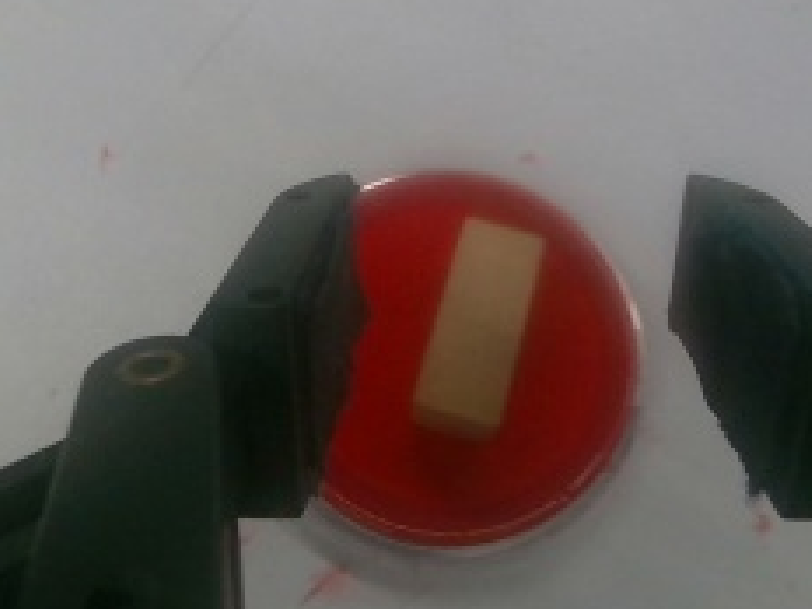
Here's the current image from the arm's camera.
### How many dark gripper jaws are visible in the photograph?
Two jaws

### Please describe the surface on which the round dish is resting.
The dish rests on a pale, whitish-grey surface with a few small red marks.

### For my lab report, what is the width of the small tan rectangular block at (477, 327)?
1.4 cm

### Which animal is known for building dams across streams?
The beaver

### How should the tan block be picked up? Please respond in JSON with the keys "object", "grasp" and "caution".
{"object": "tan block", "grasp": "close evenly on its two long sides", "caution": "lift straight up to avoid striking the rim of the dish"}

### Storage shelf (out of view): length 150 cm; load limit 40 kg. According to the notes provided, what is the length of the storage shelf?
The storage shelf is 150 cm long.

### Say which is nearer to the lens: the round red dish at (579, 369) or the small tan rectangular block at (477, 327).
the small tan rectangular block

